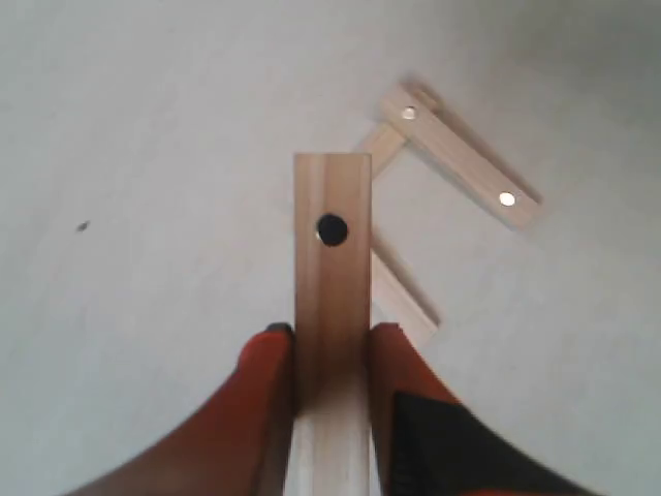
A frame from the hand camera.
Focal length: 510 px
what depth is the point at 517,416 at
0.265 m.
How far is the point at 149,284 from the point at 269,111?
0.121 m.
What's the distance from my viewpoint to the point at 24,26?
0.318 m.
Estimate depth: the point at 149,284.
0.285 m.
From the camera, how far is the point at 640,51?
0.301 m.
